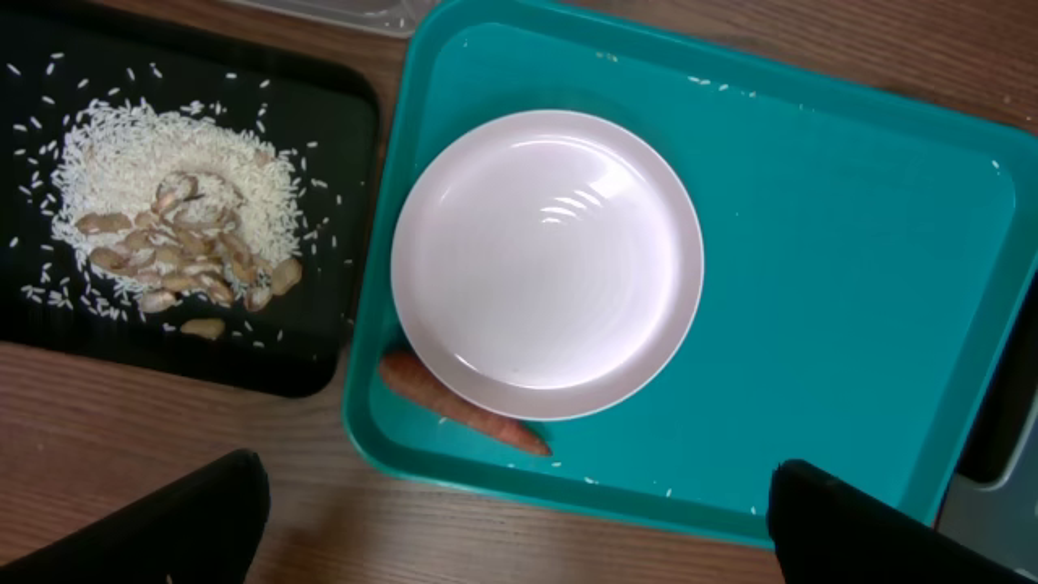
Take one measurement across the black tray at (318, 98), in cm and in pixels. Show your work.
True size ≈ 20.5 cm
Edge pixels: (136, 364), (202, 33)
Size in pixels = √((202 - 136)² + (364 - 33)²) = 338 px
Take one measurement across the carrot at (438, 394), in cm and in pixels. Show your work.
True size ≈ 11.4 cm
Edge pixels: (383, 360), (531, 453)
Size in pixels = √((531 - 383)² + (453 - 360)²) = 175 px
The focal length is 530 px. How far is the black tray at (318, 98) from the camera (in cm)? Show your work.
Distance from the camera = focal length · true size / size in pixels = 530 · 20.5 / 338 = 32.1 cm
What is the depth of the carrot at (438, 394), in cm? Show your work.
Distance from the camera = focal length · true size / size in pixels = 530 · 11.4 / 175 = 34.5 cm
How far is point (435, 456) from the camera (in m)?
0.357
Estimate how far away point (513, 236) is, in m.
0.326
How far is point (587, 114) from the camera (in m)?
0.318
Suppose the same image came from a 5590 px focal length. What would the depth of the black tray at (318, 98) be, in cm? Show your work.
Distance from the camera = focal length · true size / size in pixels = 5590 · 20.5 / 338 = 339.0 cm
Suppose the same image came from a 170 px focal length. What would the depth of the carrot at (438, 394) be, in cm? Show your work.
Distance from the camera = focal length · true size / size in pixels = 170 · 11.4 / 175 = 11.1 cm
